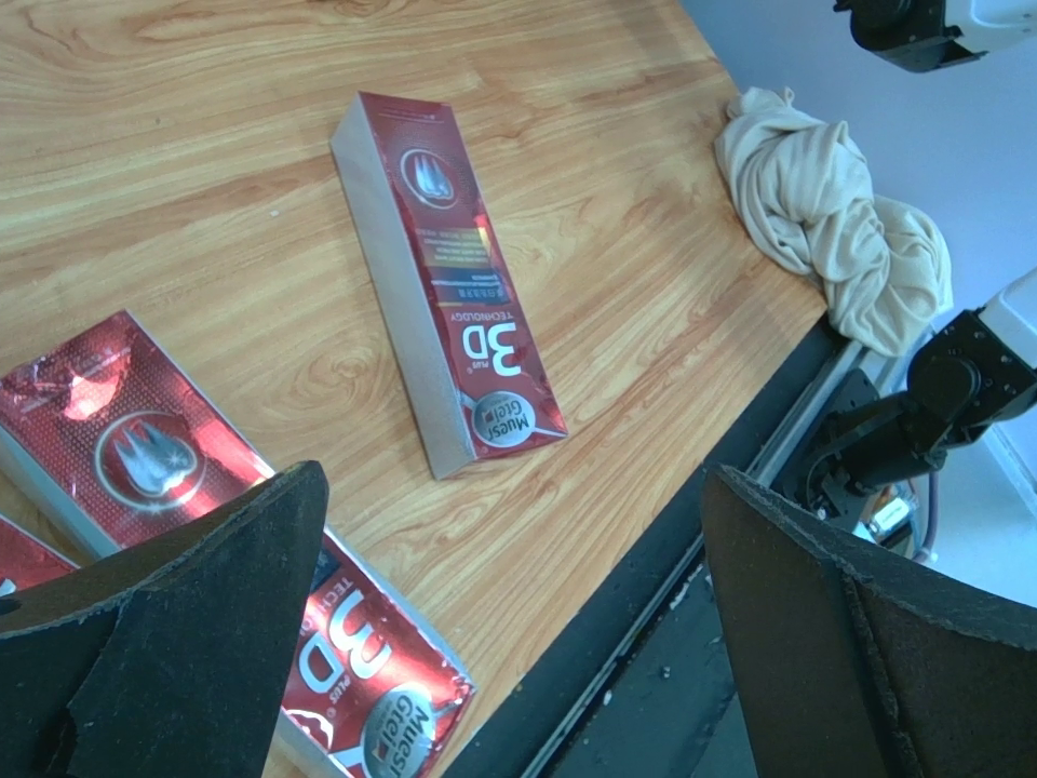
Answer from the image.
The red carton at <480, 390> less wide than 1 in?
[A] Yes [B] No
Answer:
[B] No
